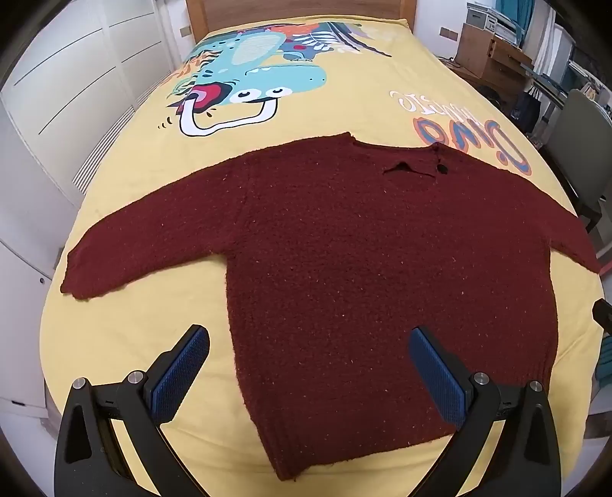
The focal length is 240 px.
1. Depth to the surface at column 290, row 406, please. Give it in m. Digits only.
0.203
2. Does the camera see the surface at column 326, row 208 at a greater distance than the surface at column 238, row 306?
Yep.
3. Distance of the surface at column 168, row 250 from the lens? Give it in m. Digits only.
0.286
